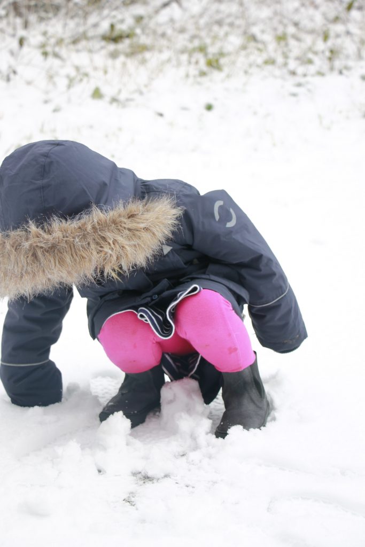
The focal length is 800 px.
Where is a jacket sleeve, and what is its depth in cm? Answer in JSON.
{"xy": [250, 266], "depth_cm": 150.3}
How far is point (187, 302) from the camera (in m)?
1.45
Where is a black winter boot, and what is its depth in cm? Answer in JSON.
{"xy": [243, 400], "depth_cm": 146.2}
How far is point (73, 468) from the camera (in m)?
1.36
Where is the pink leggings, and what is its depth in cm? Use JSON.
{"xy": [188, 336], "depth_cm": 145.7}
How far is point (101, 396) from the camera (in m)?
1.66
